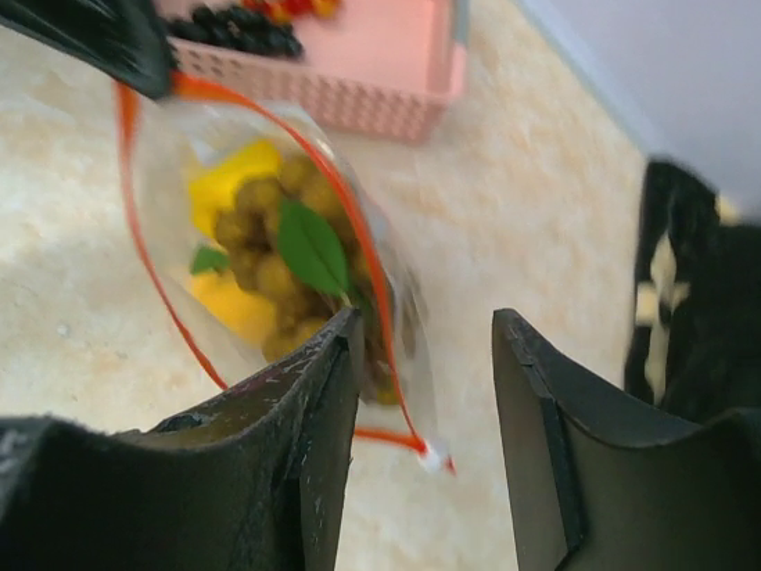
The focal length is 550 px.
How far is the pink basket at (374,50) in front of your fingers, counting only the direction they point? No need to be exact. Reply in plain English.
Answer:
41 centimeters.
How far does the pink basket at (374,50) sit to either side of the jaws? No need to be exact. Reply in plain English.
Answer:
About 6 centimeters left, I think.
